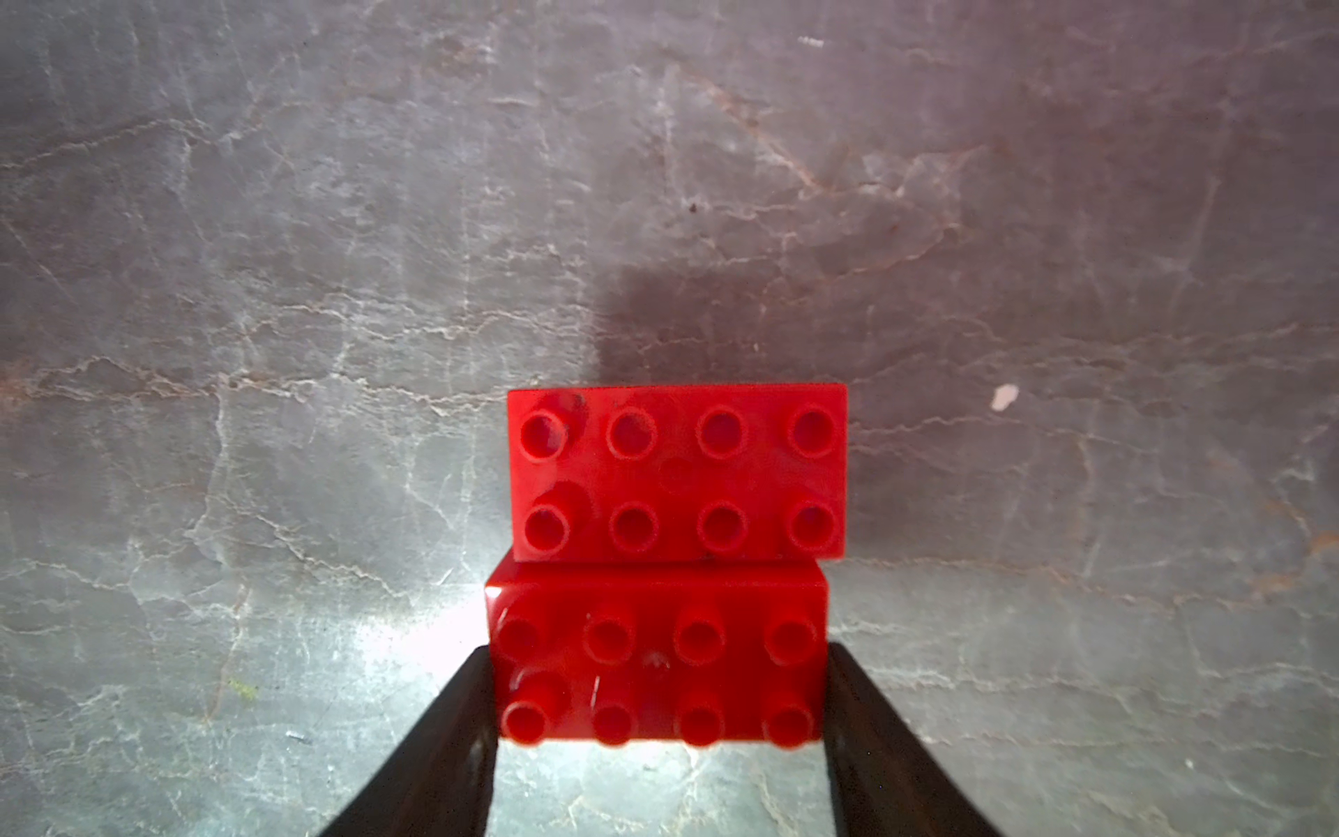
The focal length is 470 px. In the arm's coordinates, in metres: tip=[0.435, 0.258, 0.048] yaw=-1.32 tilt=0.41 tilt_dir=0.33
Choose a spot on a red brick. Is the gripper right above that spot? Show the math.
Red brick: at (657, 622)
Spot straight below the gripper: (664, 677)
Offset right in the picture ≈ -0.001 m
Offset up in the picture ≈ 0.016 m
Picture right, in the arm's axes = (cos(yaw), sin(yaw)) = (cos(-1.32), sin(-1.32)) = (0.248, -0.969)
Picture up, in the arm's axes = (-sin(yaw), cos(yaw)) = (0.969, 0.248)
Move = offset right * picture right + offset up * picture up = -0.001 * (0.248, -0.969) + 0.016 * (0.969, 0.248) = (0.015, 0.005) m
Goal = tip + move = (0.435, 0.258) + (0.015, 0.005) = (0.450, 0.263) m
Length of the move = sqrt(0.015^2 + 0.005^2) = 0.016 m
Lined up (within 0.02 m)? 0.016 < 0.02, so yes
